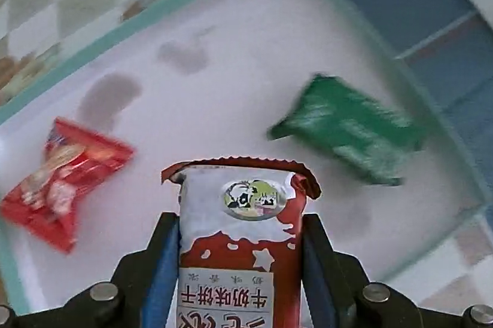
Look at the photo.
Which would a vertical shutter slit moving right-to-left across the frame expose last, the cartoon cow label at (253, 199) or the crinkled red snack packet at (67, 183)?
A: the cartoon cow label B: the crinkled red snack packet
Answer: B: the crinkled red snack packet
If you number the objects in this photo along a horizontal line so that the cartoon cow label at (253, 199) gets a larger number than the green packet at (349, 138), do you start counting from the left or right?
A: right B: left
Answer: A: right
In a left-right mirrored copy of the photo, which side of the green packet at (349, 138) is the crinkled red snack packet at (67, 183) on, right or left?
A: left B: right
Answer: B: right
Would the crinkled red snack packet at (67, 183) need a longer hook than the cartoon cow label at (253, 199) to pull it in to the camera?
A: yes B: no
Answer: A: yes
If you index the photo as a matrix with rows counted from the top, does the green packet at (349, 138) sit in a later row than the cartoon cow label at (253, 199)?
A: no B: yes
Answer: A: no
